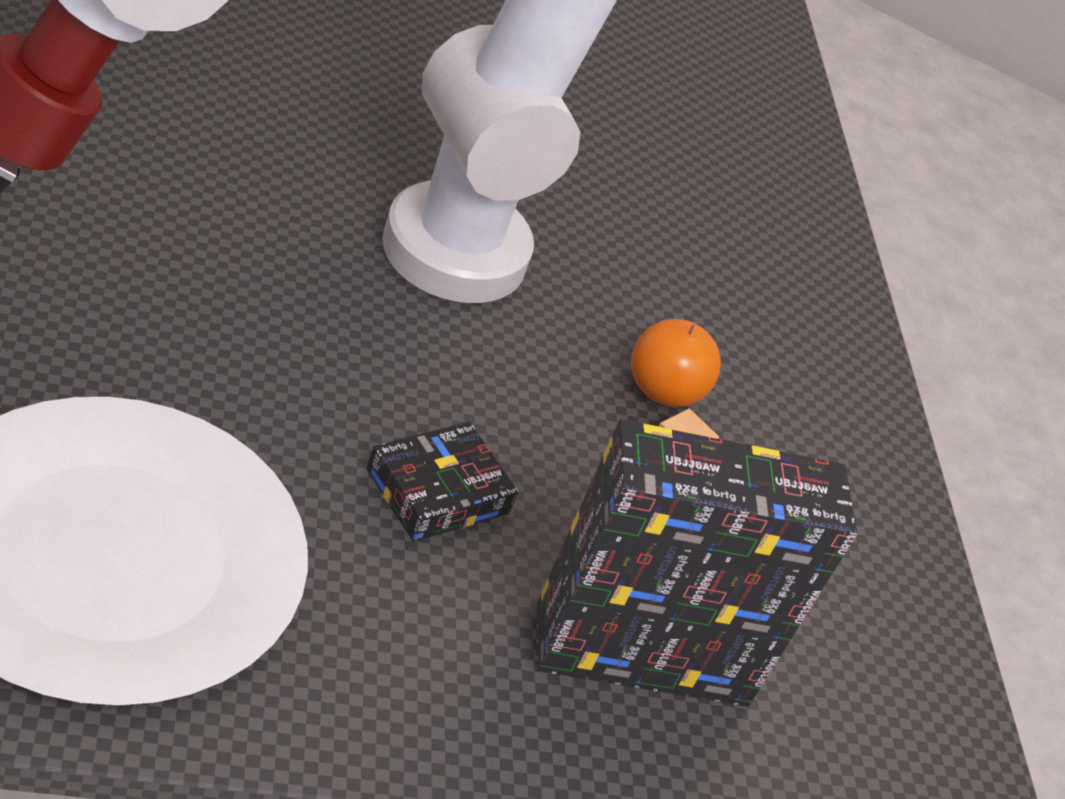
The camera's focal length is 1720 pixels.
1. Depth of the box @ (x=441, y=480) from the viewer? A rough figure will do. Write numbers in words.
one hundred twenty-six centimetres
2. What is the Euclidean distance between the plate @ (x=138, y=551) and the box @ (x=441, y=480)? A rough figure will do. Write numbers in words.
twenty-three centimetres
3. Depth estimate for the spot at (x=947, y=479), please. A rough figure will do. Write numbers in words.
two hundred seventy-seven centimetres
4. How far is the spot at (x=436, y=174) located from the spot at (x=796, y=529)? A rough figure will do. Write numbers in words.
forty-nine centimetres
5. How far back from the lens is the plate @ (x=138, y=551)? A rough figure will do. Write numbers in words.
one hundred seventeen centimetres
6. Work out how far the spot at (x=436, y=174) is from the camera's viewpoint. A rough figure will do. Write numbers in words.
one hundred forty-two centimetres
